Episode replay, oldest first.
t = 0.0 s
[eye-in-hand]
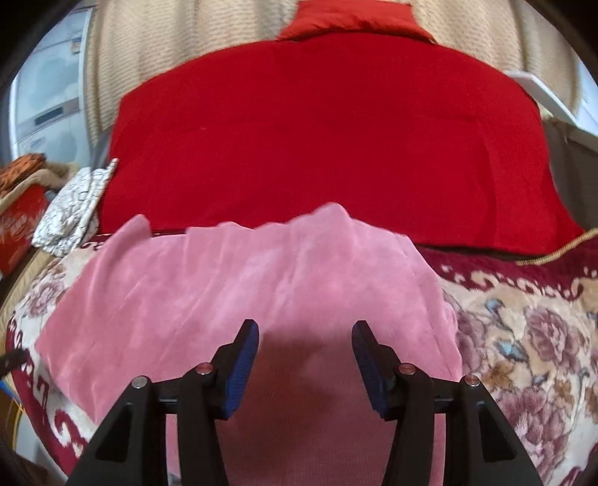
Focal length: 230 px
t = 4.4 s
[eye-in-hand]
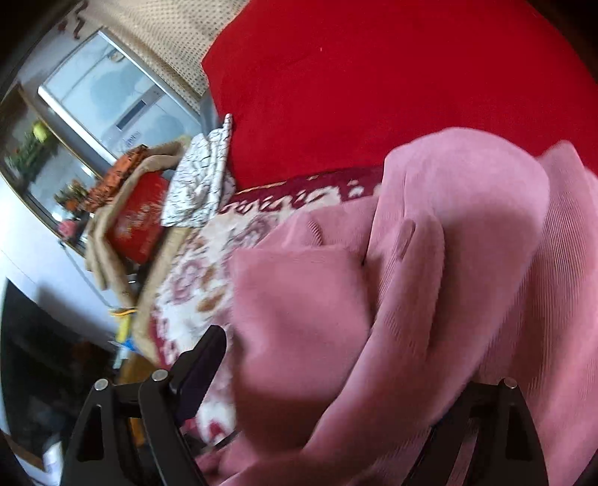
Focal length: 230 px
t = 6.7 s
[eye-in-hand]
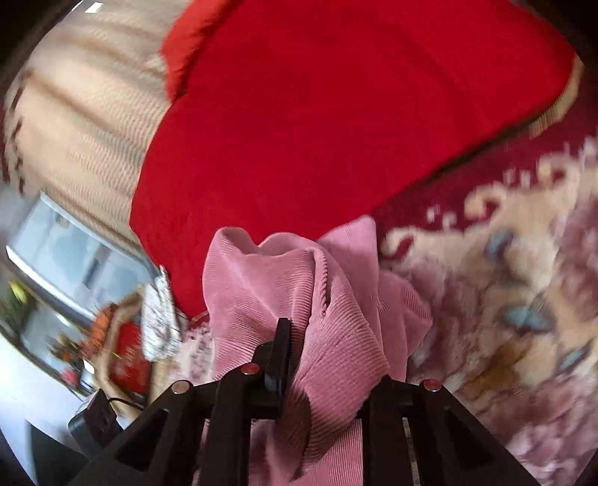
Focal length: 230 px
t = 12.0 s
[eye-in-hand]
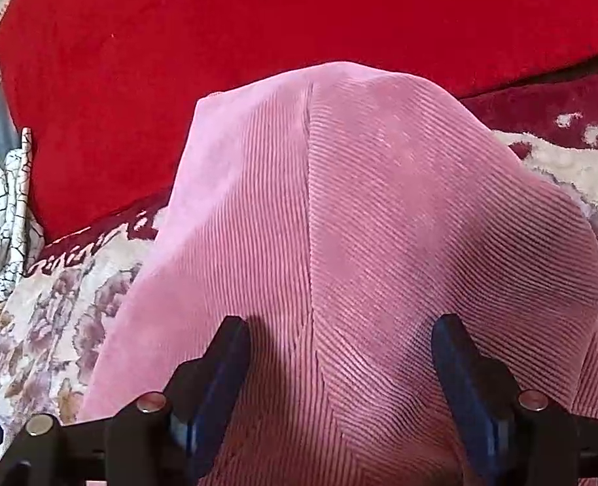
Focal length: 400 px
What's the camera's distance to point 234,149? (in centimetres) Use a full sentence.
The z-distance from the camera to point 234,149 is 16.4 cm.
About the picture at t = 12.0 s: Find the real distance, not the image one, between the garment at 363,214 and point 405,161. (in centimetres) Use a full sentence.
A string stretched from the garment at 363,214 to point 405,161 would measure 2.2 cm.
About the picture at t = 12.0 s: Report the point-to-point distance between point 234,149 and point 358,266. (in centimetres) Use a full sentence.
A string stretched from point 234,149 to point 358,266 would measure 7.7 cm.
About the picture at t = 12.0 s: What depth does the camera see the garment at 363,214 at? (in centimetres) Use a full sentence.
The garment at 363,214 lies at roughly 12.4 cm from the camera.
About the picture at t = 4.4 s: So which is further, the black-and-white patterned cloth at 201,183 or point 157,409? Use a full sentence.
For the black-and-white patterned cloth at 201,183 versus point 157,409, the deeper object is the black-and-white patterned cloth at 201,183.
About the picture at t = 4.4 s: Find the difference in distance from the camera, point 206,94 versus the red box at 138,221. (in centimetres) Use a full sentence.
Measured from the camera, point 206,94 sits behind the red box at 138,221 by 14.7 cm.
